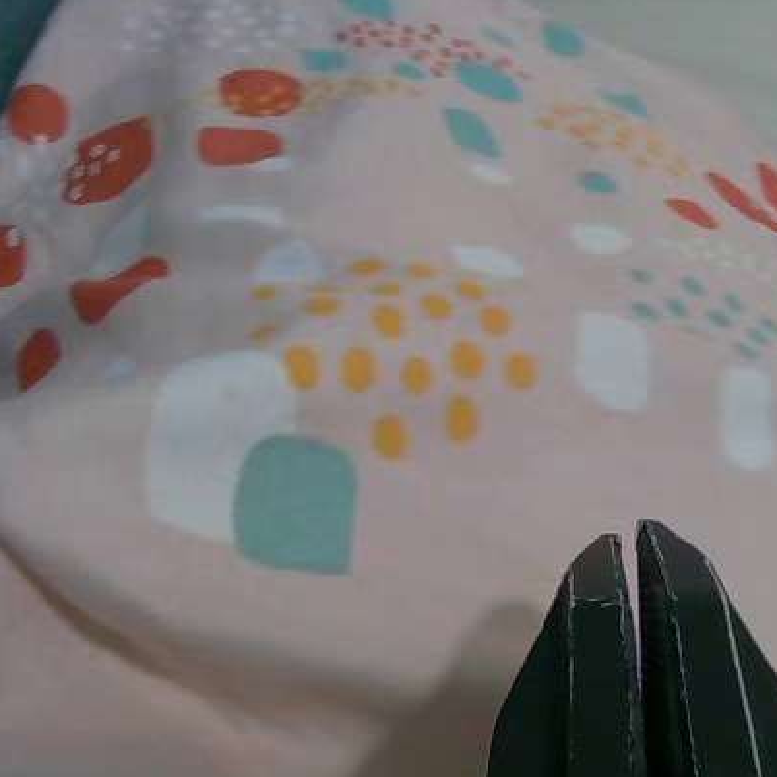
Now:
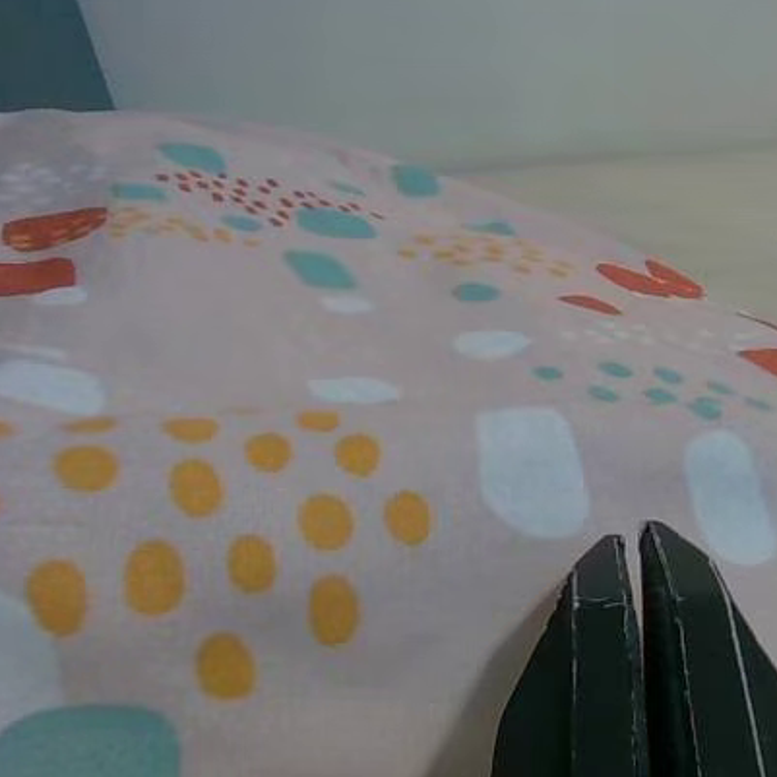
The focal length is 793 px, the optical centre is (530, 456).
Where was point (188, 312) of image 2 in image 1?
[320, 186]
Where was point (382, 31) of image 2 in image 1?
out of view
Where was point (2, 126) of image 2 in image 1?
out of view
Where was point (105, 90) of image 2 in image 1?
out of view
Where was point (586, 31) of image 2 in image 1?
out of view
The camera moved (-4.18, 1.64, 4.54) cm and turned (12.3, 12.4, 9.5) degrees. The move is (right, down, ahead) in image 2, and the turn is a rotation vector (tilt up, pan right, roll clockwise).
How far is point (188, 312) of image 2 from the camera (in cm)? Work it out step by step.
Match in image 1: (320, 186)
Lens distortion: small
Corrected for the turn = (320, 186) rotated by (-12.3, -12.4, -9.5) degrees = (106, 404)
Parallax in y = 404 - 312 = 92 px
Pixels from centre = 404 - 456 = -52 px
Depth = (focal length * move down - pixels from centre * move ahead) / parallax = (793 * 1.64 - (-52) * 4.54) / 92 = (1300.52 - (-236.08)) / 92 = 1536.6 / 92 = 16.7 cm
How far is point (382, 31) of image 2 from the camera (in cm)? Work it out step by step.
Match in image 1: out of view, so can't triangulate
Depth ~ 80.1 cm
